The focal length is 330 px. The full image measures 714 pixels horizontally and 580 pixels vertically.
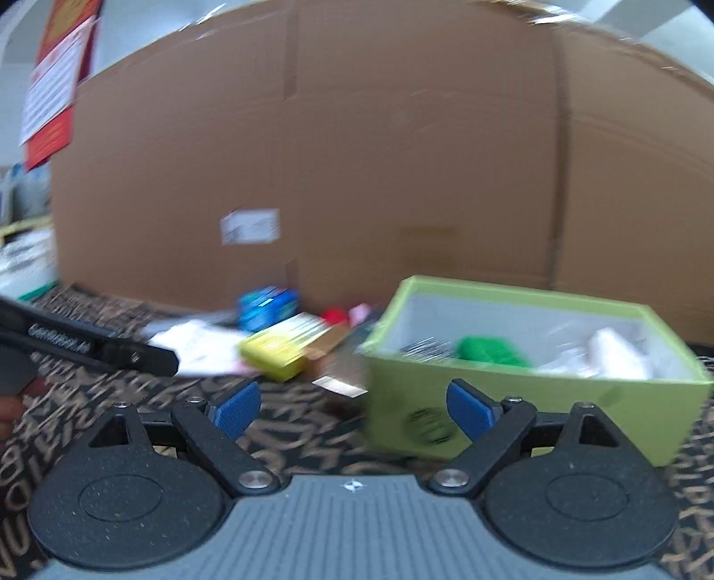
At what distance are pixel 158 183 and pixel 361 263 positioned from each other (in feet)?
1.191

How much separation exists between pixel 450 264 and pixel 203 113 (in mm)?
414

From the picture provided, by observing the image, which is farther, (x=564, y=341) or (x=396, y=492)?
(x=564, y=341)

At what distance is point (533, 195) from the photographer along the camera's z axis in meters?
0.344

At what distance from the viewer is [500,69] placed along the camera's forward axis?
296 millimetres

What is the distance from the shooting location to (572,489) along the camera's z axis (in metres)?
0.042

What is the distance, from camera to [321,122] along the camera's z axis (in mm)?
362

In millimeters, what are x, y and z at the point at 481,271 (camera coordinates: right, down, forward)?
(154, -33, 389)

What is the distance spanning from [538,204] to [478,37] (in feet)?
0.747

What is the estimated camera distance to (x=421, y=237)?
0.390 m

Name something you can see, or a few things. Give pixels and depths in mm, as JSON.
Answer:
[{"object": "blue pack", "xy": [266, 308], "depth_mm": 400}, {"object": "yellow box", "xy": [277, 353], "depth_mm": 318}, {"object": "steel scourer", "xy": [424, 348], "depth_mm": 348}, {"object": "lime-green storage box", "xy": [546, 389], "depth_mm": 177}, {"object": "green packet", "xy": [491, 350], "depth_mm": 269}, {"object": "tall cardboard wall", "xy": [357, 156], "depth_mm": 371}]

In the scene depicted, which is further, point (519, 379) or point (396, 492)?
point (519, 379)

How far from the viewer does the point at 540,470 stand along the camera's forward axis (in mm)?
50

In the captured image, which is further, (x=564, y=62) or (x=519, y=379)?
(x=564, y=62)

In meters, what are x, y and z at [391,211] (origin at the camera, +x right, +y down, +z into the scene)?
(0.039, -0.105, 0.387)

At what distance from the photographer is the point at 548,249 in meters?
0.360

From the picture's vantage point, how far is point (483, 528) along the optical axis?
0.128ft

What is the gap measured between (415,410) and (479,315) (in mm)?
162
